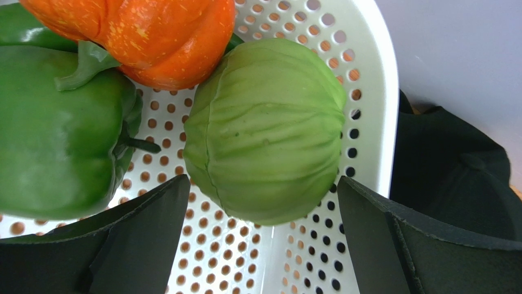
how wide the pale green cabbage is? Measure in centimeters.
7.4cm
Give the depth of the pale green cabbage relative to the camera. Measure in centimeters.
10.8cm from the camera.
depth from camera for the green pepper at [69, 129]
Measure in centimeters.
Depth: 10.1cm.
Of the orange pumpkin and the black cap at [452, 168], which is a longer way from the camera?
The black cap is further away.
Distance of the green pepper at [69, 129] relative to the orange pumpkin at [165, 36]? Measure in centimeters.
I'd say 5.3cm.
